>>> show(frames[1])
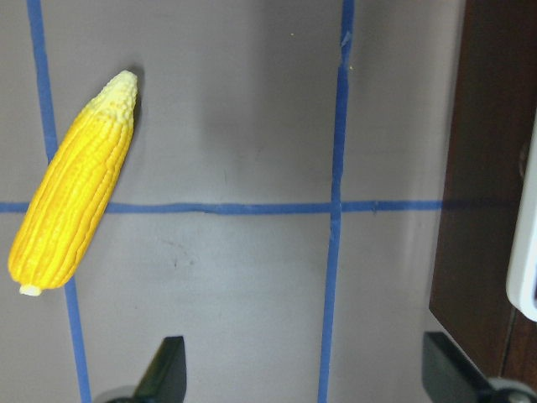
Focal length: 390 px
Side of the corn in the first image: left.
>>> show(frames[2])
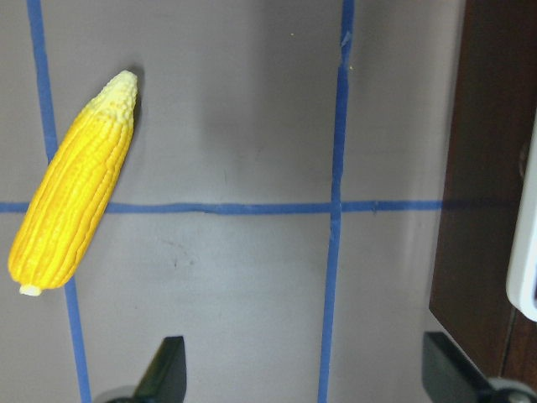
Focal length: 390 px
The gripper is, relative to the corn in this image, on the right.
